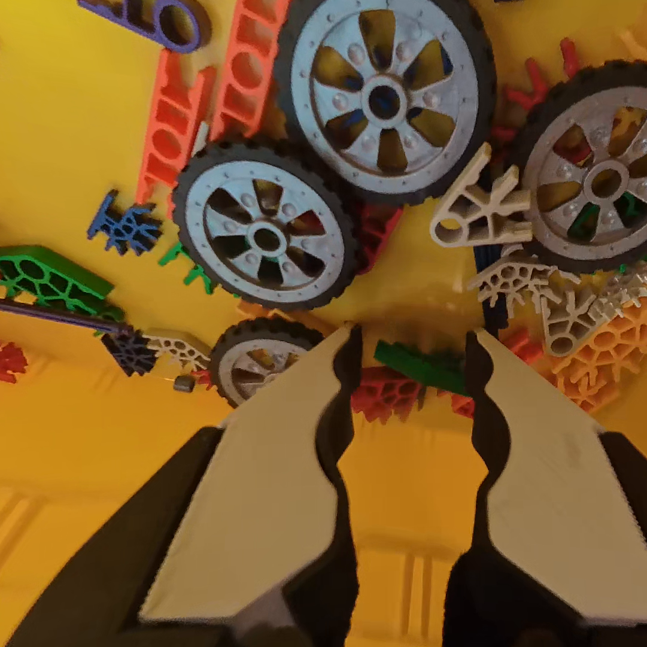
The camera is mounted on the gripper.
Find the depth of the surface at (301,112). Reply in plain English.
Somewhere near 11.2 centimetres.
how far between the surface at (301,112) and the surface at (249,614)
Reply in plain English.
Straight line: 9.6 centimetres.
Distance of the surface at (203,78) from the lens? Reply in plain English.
Somewhere near 11.9 centimetres.
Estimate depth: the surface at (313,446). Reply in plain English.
Roughly 9.0 centimetres.
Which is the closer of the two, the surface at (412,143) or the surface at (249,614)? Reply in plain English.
It's the surface at (249,614).
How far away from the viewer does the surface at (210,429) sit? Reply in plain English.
About 10.1 centimetres from the camera.
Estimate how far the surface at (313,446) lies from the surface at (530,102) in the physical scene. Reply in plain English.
~8.6 centimetres
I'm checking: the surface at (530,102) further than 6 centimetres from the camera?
Yes
